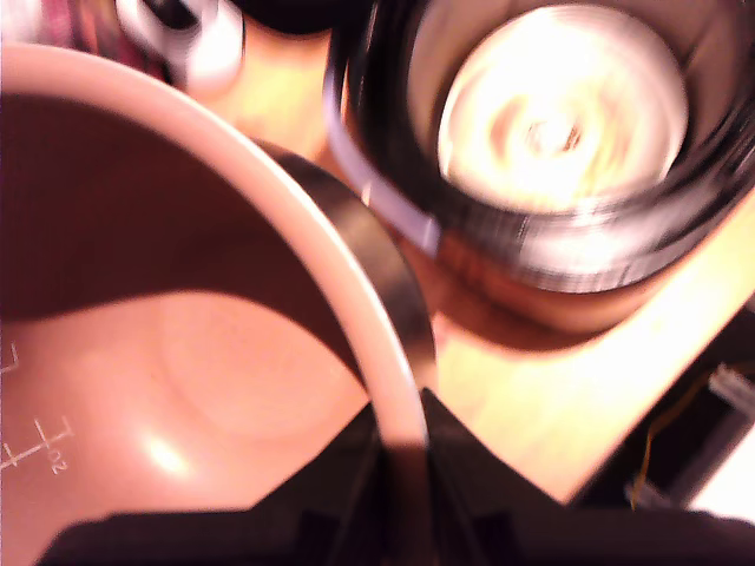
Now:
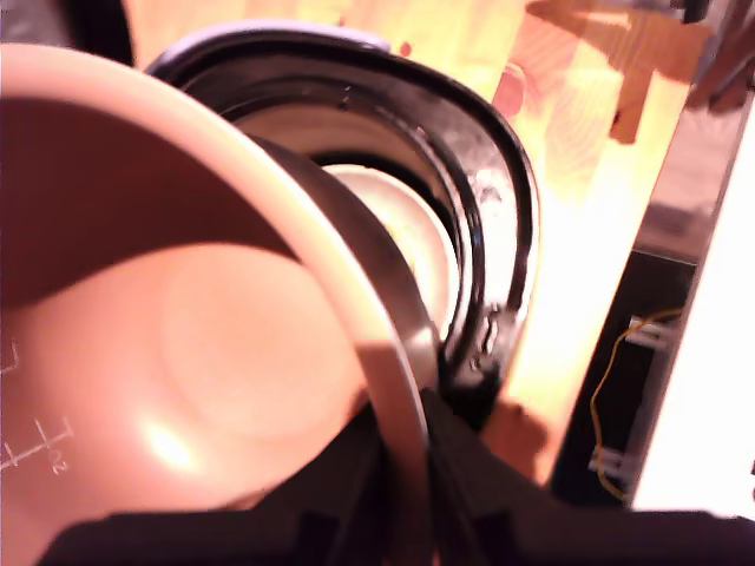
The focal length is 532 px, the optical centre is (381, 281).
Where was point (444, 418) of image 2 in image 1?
on the gripper
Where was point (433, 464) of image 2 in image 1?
on the gripper
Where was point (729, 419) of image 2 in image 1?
out of view
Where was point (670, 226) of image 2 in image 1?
out of view
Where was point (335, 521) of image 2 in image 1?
on the gripper
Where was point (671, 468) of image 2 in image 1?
out of view
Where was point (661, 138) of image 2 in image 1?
out of view
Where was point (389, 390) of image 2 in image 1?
moved
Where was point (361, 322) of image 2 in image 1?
moved
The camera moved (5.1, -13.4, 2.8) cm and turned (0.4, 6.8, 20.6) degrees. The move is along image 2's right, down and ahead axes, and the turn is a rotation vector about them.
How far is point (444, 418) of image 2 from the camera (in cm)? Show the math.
In image 1: it moves with the camera, so can't triangulate
Estimated depth ≈ 11.2 cm
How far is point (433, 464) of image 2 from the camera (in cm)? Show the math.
In image 1: it moves with the camera, so can't triangulate
Estimated depth ≈ 9.8 cm
